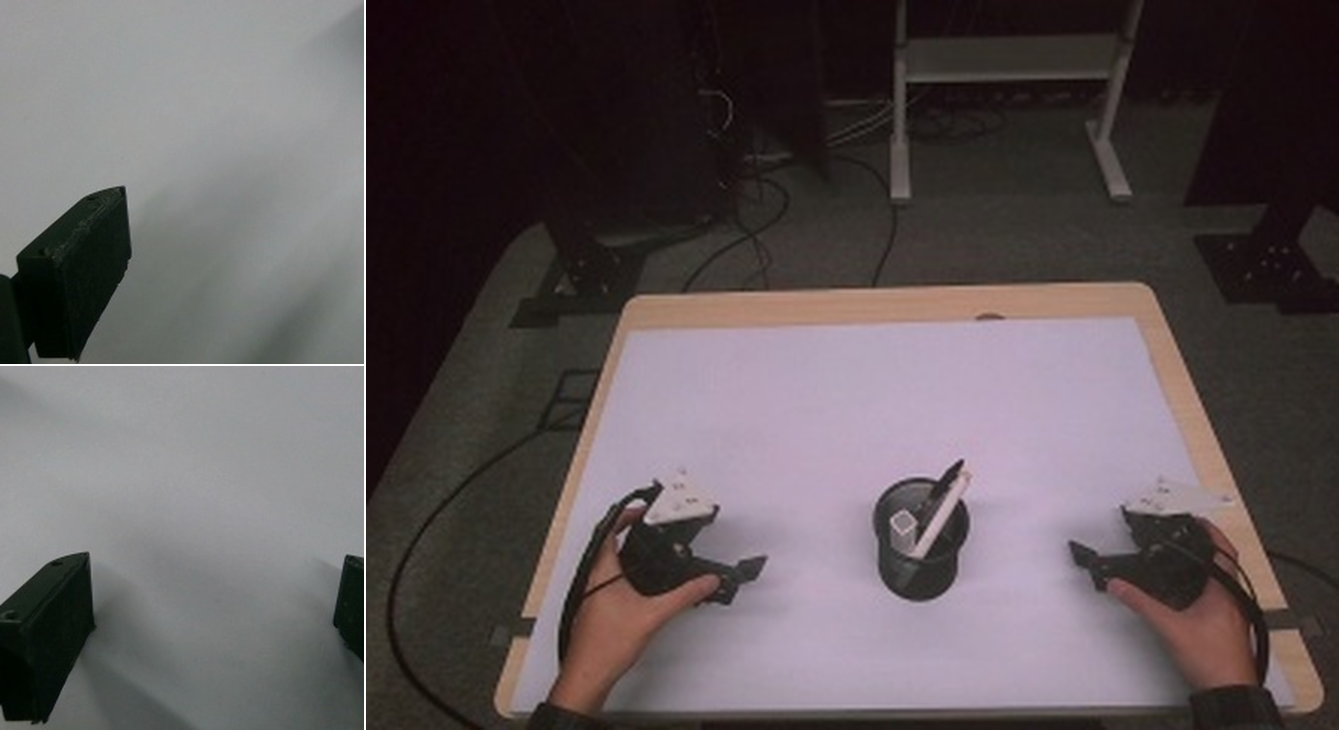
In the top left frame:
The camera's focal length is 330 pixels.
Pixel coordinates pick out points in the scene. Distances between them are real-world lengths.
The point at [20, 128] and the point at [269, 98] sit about 13cm from each other.
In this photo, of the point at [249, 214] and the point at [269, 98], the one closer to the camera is the point at [249, 214].
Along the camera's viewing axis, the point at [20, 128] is 18cm out.
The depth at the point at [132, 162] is 16cm.
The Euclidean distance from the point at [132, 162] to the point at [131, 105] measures 4cm.
